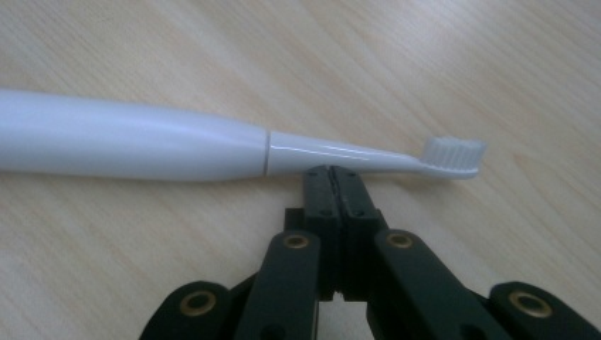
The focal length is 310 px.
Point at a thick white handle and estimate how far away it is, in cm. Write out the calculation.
Pixel: (67, 135)
Endpoints: (128, 177), (134, 105)
Span in the image = sqrt((134 - 128)**2 + (177 - 105)**2) = 72 px
Physical span ~ 2.4 cm
Depth = focal length * physical span / span in the image = 310 * 2.4 / 72 = 10.3 cm
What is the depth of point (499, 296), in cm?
5.6
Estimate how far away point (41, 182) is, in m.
0.105
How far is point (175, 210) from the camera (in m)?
0.109
